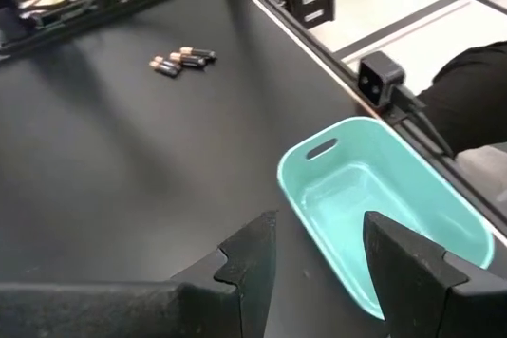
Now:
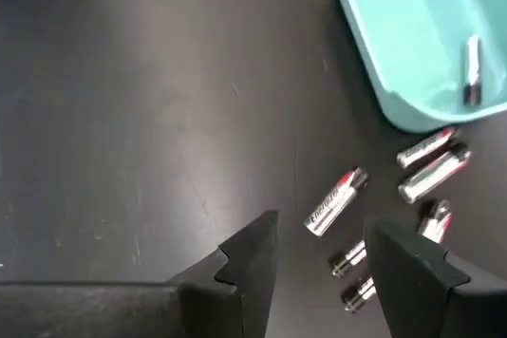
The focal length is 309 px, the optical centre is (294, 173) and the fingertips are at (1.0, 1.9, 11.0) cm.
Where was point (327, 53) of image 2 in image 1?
[307, 266]
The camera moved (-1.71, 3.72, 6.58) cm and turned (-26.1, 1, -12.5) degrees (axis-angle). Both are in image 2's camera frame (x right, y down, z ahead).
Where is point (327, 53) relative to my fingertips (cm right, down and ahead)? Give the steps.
In image 1: (307, 266)
Lens distortion: small
Without the rotation = (307, 266) rotated by (26.1, -1, 12.5) degrees = (297, 123)
Parallax in y = 123 - 53 = 70 px
Pixels from centre = 123 - 173 = -50 px
Depth = (focal length * move down - pixels from centre * move ahead) / parallax = (309 * 3.72 - (-50) * 6.58) / 70 = (1149.48 - (-329)) / 70 = 1478.48 / 70 = 21.1 cm
Right of the camera = (x - centre x) * depth / focal length = (327 - 294) * 21.1 / 309 = 2.3 cm
Down from the camera = (y - centre y) * depth / focal length = (53 - 173) * 21.1 / 309 = -8.2 cm
From the fingertips = (right, down, depth) - fingertips = (2.3, -8.2, 21.1) - (1.0, 1.9, 11.0) = (1.3, -10.1, 10.1) cm
Is that point where the fingertips would close? no
